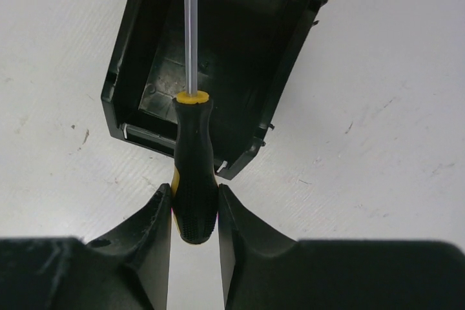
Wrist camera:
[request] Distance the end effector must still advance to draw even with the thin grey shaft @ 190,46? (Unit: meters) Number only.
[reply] 0.026
